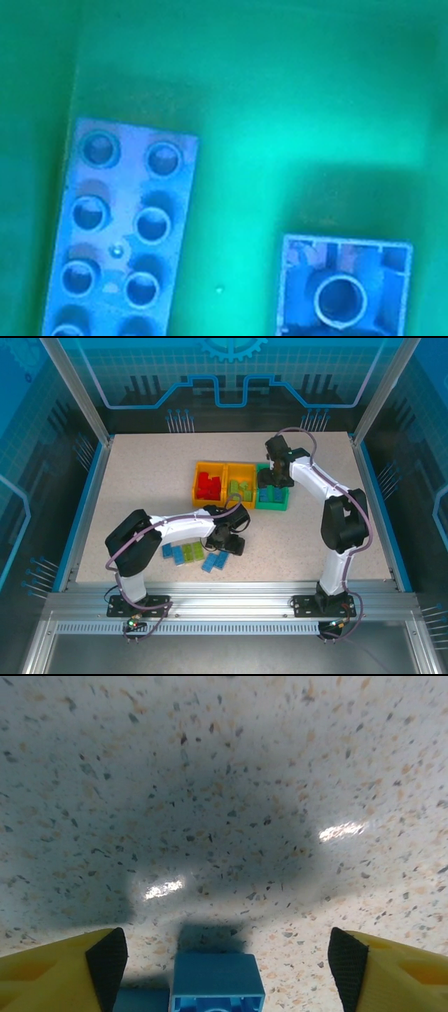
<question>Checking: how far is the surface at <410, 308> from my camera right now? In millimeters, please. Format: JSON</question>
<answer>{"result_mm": 167}</answer>
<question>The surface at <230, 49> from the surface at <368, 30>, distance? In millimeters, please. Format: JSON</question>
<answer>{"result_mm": 37}</answer>
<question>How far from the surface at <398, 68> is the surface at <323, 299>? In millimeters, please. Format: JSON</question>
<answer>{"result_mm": 67}</answer>
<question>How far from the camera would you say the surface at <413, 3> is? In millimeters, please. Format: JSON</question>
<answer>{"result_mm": 170}</answer>
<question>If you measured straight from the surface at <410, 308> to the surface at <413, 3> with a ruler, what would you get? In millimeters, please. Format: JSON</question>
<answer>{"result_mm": 75}</answer>
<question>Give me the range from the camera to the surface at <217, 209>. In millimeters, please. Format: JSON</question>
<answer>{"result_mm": 183}</answer>
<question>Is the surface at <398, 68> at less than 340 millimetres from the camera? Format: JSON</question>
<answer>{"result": true}</answer>
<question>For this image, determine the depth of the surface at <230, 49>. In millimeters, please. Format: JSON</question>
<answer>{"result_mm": 185}</answer>
